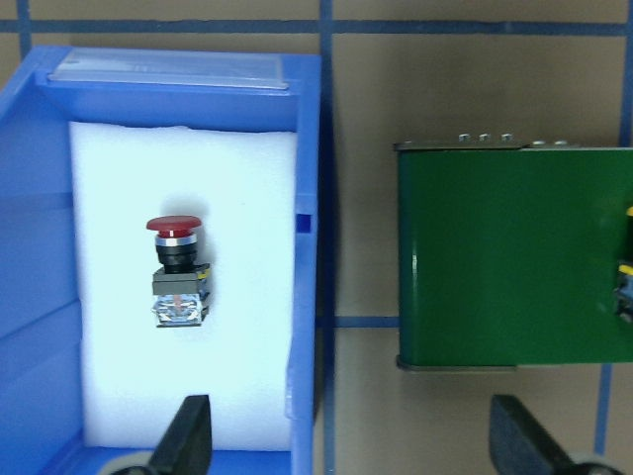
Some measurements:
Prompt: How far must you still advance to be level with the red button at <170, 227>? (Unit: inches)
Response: 7.0

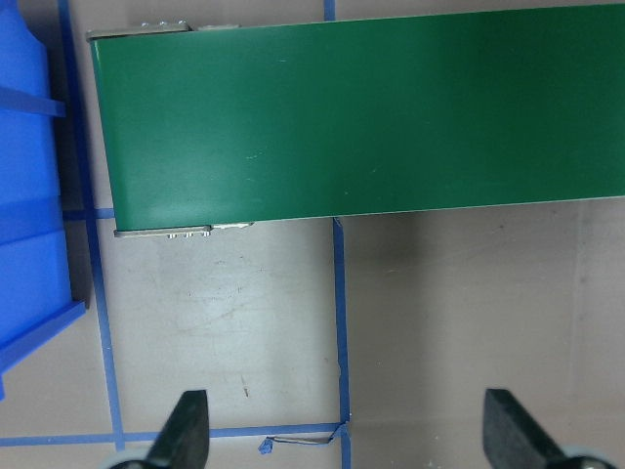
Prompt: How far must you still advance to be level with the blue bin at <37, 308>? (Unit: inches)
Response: 8.7

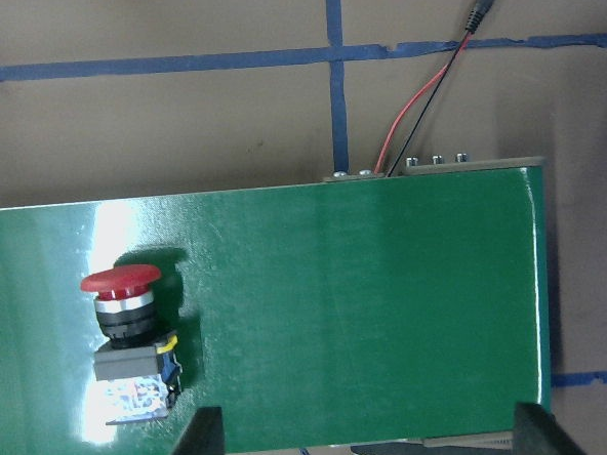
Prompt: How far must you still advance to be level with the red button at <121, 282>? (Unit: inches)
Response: 3.4

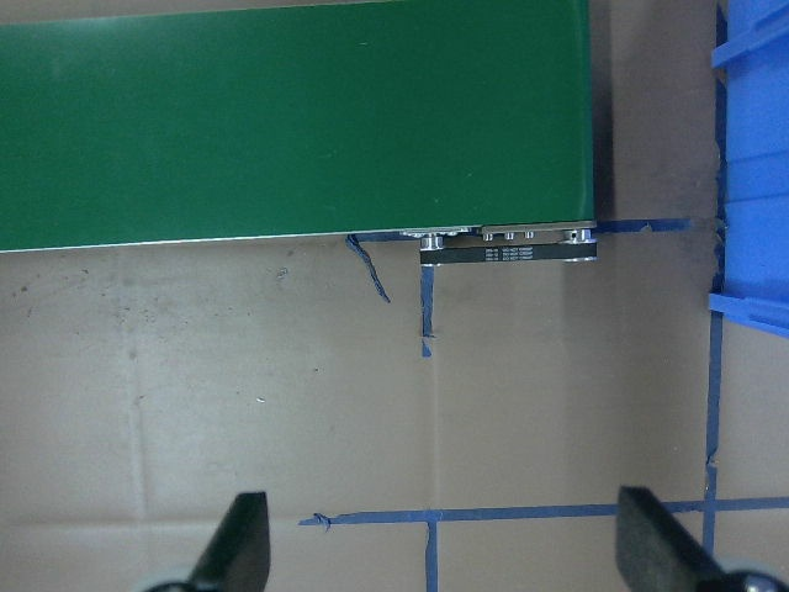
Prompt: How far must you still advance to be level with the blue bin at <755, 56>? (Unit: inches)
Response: 10.1

